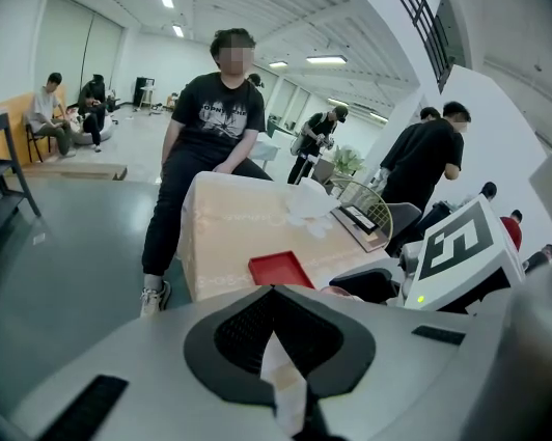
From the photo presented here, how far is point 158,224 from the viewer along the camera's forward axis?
1.922 ft

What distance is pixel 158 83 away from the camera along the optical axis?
9.108 ft

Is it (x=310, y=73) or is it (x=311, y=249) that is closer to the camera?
(x=311, y=249)

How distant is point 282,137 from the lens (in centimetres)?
415.8

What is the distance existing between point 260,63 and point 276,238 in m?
6.457

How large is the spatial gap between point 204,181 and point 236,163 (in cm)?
39.9

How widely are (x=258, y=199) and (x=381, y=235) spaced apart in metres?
0.475

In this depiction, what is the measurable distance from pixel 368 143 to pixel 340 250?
5.142m

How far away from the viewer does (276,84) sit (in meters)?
4.463

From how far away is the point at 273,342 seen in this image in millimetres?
196

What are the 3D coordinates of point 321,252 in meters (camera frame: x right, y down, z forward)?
(0.115, 0.083, 0.389)

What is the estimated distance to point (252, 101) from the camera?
705mm

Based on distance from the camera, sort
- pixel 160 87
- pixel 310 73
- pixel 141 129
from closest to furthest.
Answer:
pixel 141 129 < pixel 160 87 < pixel 310 73

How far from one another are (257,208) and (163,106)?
5423 millimetres

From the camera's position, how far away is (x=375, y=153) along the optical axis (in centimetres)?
210.1

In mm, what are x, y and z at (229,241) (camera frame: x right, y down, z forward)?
(-92, 42, 305)

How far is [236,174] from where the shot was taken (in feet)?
2.600

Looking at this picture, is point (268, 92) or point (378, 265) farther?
point (268, 92)

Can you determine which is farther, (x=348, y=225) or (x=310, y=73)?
(x=310, y=73)

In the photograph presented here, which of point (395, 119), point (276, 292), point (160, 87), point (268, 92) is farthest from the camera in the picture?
point (268, 92)

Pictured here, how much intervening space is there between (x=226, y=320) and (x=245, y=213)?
336 mm

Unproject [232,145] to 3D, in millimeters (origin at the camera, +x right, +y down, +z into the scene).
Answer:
(-232, -403, 771)

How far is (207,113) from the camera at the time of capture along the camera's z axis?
632 millimetres
